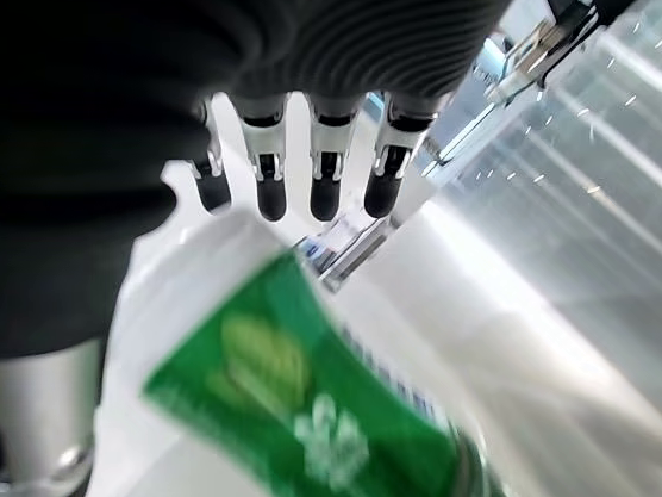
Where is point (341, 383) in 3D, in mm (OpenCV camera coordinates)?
(3, 39, 106)

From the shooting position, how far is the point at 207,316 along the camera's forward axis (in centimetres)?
10.4

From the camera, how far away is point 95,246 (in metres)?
0.048

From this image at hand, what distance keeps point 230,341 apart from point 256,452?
3.0cm

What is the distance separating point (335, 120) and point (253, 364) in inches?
3.55

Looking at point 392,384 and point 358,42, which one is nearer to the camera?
point 358,42

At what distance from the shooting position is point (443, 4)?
0.224 feet

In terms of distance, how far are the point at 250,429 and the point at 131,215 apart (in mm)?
69

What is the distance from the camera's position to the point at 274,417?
0.322 feet

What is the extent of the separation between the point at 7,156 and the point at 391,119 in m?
0.125

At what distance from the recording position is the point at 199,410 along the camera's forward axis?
0.093 metres

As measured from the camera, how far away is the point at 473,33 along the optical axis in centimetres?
7.7

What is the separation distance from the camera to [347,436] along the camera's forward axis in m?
0.100

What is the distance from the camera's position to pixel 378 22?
2.75 inches

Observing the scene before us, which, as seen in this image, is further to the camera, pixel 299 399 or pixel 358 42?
pixel 299 399

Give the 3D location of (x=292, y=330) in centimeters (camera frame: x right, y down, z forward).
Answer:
(-1.1, 2.4, 10.8)

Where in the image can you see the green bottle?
(324, 443)

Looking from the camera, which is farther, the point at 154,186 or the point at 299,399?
the point at 299,399
